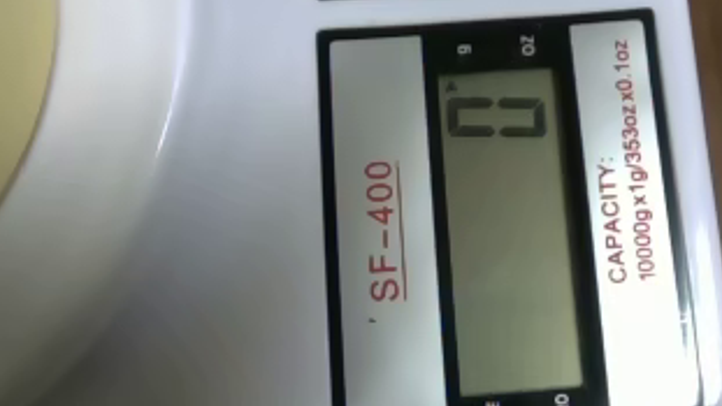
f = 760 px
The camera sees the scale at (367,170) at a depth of 4.8 in.
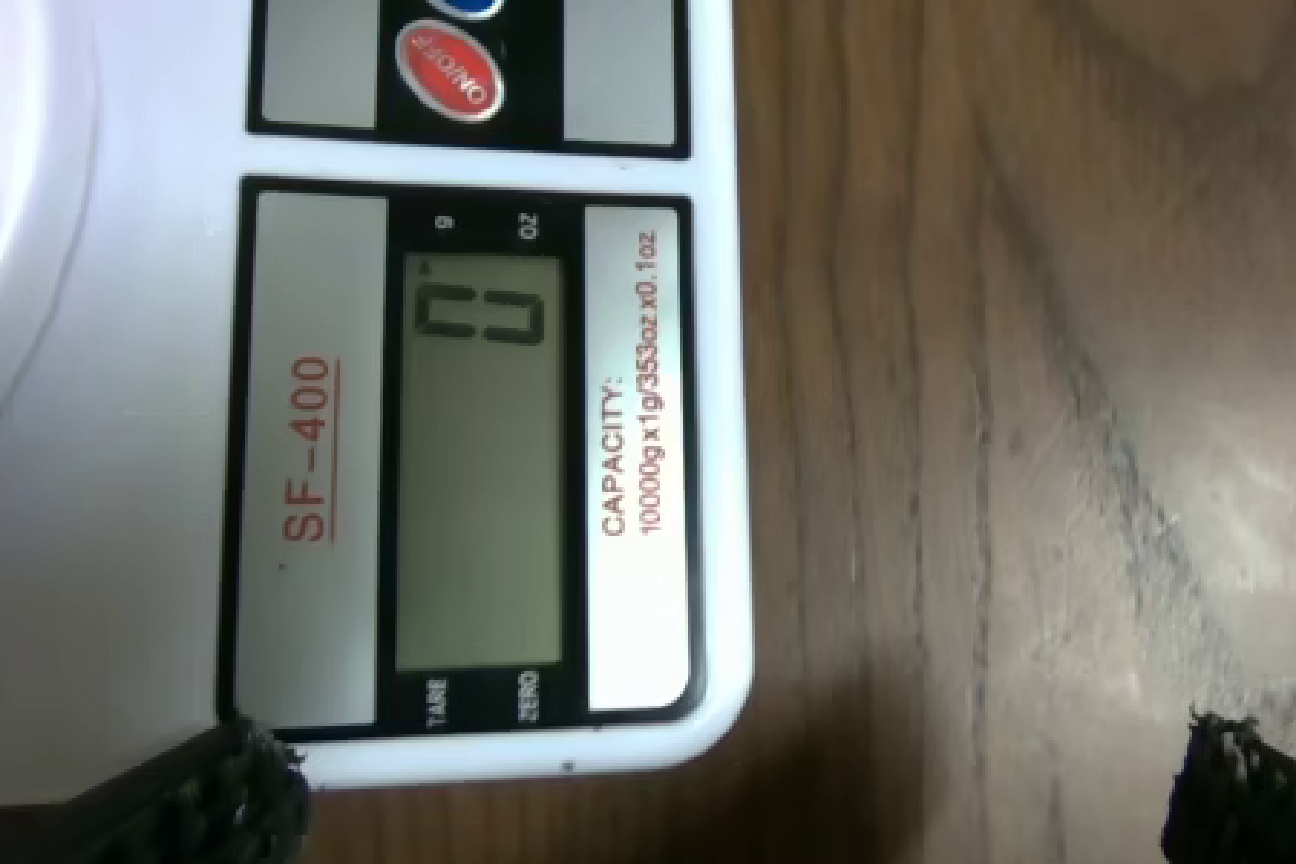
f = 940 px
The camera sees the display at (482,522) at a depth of 4.5 in.
